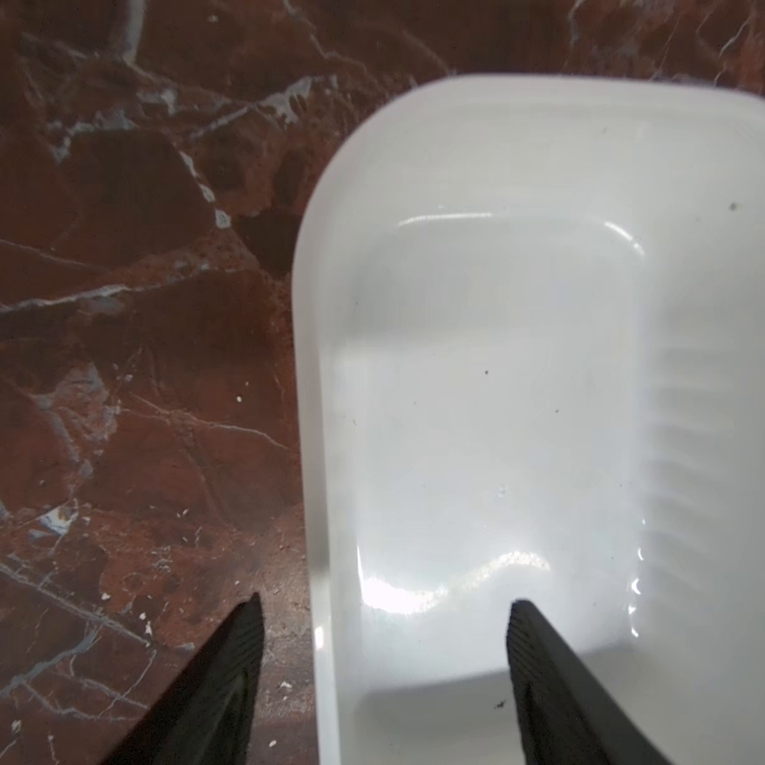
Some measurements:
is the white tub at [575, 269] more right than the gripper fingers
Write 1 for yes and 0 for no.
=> 1
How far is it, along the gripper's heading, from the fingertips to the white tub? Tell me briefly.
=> 116mm ahead.
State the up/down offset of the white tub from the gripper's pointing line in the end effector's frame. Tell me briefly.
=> Just 46mm up.
